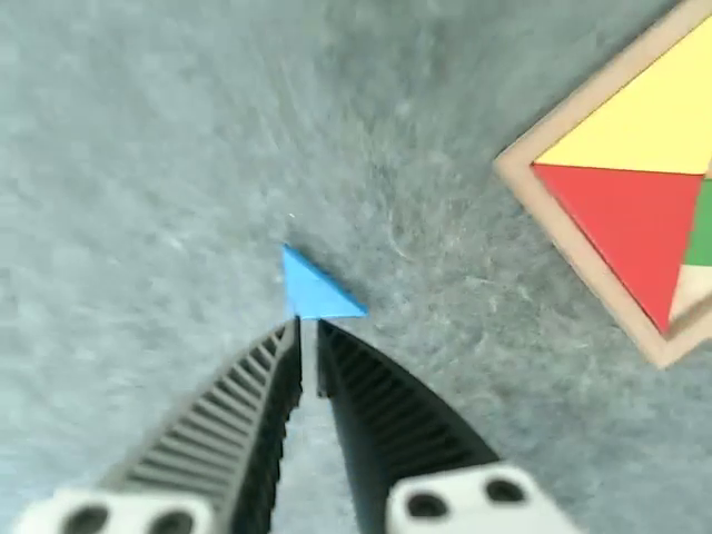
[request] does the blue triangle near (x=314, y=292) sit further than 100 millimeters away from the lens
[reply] Yes.
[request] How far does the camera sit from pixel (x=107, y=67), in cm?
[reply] 19.9
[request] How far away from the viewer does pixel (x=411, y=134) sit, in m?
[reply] 0.204
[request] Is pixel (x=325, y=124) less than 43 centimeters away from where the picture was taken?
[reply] Yes.
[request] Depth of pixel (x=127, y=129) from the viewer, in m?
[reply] 0.206
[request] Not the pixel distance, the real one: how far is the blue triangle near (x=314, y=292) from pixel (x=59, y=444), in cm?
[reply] 15.2
